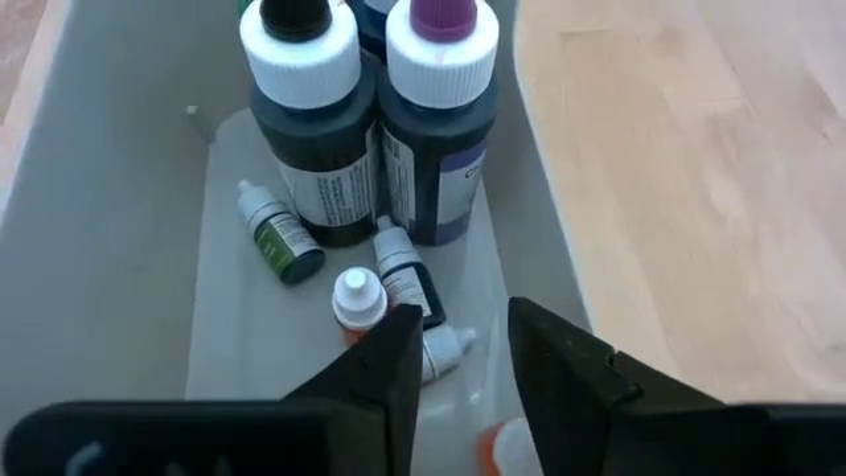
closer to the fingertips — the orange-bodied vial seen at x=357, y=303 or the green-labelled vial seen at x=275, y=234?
orange-bodied vial
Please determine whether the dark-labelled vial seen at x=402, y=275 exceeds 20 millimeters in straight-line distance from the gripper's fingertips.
yes
